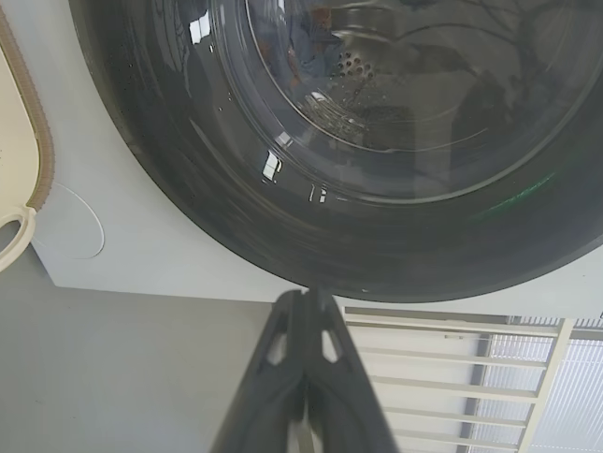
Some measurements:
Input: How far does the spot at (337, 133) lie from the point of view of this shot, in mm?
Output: 401 millimeters.
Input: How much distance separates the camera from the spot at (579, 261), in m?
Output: 0.404 meters.
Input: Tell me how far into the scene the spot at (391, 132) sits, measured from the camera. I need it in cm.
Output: 39.2 centimeters.
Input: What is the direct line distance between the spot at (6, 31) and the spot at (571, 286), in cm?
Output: 54.4 centimeters.
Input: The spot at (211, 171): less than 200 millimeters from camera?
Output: No.
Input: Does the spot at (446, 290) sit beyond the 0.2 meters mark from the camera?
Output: Yes.
